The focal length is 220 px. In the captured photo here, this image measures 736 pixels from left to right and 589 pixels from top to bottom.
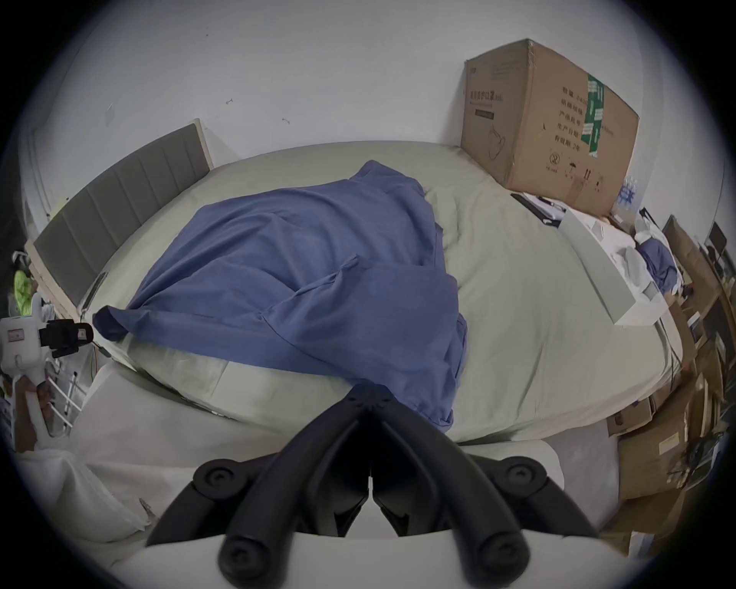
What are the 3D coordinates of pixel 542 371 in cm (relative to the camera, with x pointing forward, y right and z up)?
(18.6, 19.8, -8.6)

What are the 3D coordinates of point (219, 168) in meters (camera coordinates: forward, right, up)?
(0.964, -0.890, 0.757)

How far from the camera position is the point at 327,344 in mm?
206

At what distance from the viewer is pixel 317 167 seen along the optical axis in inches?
24.87

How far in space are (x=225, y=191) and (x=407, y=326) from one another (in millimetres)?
759

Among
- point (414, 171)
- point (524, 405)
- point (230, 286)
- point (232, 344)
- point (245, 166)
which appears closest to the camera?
point (524, 405)

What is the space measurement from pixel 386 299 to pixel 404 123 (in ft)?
3.56

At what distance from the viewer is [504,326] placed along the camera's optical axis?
22.8 cm

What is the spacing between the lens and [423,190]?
46.6cm

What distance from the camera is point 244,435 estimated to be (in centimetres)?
16.1

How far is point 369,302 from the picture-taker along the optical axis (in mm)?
238

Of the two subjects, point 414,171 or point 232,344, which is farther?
point 414,171

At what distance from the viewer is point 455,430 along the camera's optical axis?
6.45 inches

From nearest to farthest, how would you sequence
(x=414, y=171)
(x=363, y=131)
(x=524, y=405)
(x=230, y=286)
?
(x=524, y=405) → (x=230, y=286) → (x=414, y=171) → (x=363, y=131)

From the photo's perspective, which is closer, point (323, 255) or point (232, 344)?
point (232, 344)

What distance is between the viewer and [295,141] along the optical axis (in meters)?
0.97

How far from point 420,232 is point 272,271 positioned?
23.2 centimetres

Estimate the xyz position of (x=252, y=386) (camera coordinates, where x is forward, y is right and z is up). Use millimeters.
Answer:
(196, -121, -96)

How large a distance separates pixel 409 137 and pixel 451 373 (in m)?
1.16

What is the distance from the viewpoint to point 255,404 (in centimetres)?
18.4

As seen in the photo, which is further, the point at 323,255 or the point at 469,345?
the point at 323,255

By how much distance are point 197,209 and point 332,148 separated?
0.62m

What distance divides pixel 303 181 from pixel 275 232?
0.33 m
